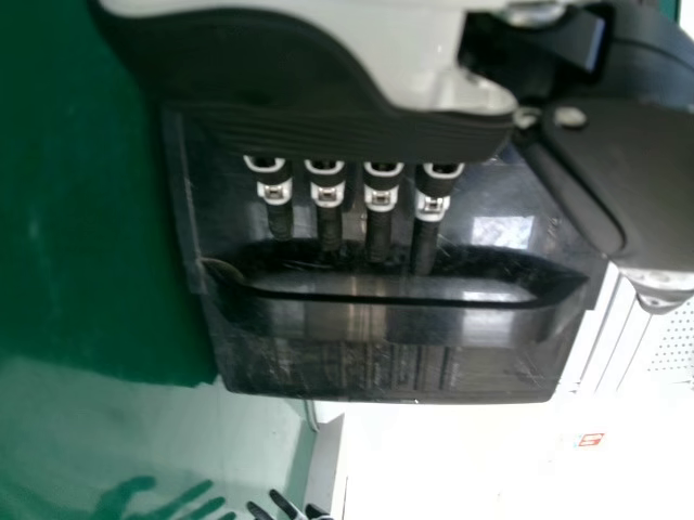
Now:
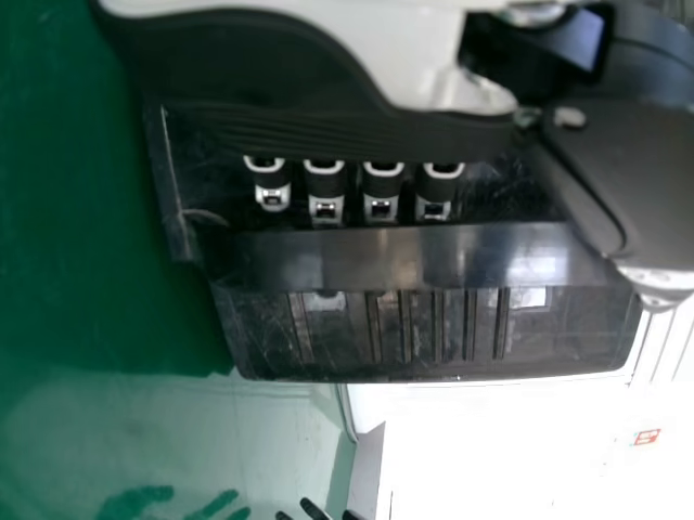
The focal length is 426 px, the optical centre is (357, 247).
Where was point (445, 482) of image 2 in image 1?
[398, 470]
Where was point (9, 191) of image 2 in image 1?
[52, 267]
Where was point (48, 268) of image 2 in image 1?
[83, 323]
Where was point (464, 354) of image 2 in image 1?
[415, 386]
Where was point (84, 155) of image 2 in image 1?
[106, 221]
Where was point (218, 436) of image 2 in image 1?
[204, 436]
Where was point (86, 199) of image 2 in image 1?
[109, 259]
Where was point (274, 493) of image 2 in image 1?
[246, 481]
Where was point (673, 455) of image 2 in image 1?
[616, 458]
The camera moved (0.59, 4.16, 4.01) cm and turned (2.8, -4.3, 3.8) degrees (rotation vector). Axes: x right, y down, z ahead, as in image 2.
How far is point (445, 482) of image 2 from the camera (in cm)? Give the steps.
Same point in image 1: (398, 470)
Lens distortion: too large to triangulate
Depth by eye ≈ 94.9 cm
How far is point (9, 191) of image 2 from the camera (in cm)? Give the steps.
Same point in image 1: (52, 267)
Lens distortion: too large to triangulate
Depth by eye ≈ 11.2 cm
